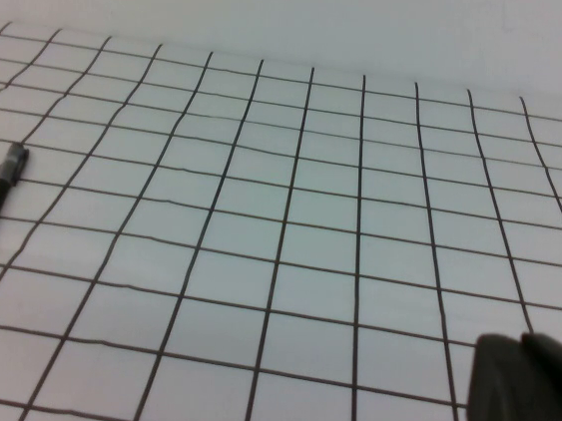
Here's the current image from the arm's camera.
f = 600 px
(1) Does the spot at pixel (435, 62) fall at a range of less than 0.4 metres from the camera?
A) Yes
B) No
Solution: B
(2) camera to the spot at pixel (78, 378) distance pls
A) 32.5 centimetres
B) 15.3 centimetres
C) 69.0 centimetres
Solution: A
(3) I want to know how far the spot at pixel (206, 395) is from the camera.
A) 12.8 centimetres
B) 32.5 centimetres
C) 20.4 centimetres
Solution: B
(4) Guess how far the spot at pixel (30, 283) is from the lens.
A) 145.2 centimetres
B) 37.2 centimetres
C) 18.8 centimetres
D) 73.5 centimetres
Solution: B
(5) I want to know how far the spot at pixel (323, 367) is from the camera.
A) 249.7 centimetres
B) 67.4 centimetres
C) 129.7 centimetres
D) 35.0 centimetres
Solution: D
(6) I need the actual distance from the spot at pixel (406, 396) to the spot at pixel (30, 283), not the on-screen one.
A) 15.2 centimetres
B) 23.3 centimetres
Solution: B
